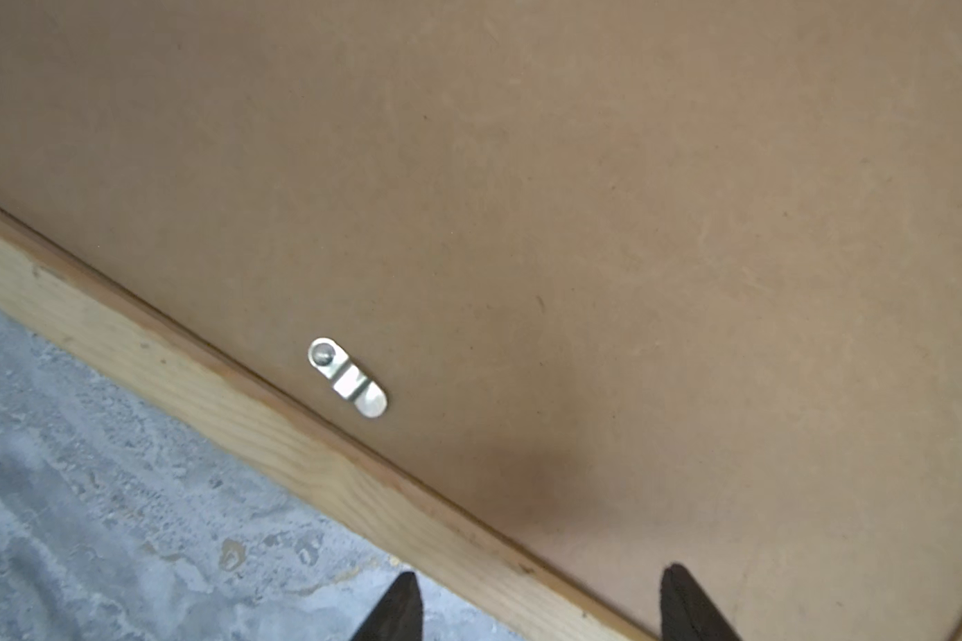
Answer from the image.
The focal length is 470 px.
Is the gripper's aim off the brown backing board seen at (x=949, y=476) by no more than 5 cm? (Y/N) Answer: N.
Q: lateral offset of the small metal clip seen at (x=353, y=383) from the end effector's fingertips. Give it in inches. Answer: Left by 2 in.
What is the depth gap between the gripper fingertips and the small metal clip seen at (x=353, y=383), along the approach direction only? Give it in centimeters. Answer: 5 cm.
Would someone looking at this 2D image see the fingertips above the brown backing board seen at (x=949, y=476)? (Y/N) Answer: N.
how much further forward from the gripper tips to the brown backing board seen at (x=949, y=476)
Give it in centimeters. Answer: 4 cm.
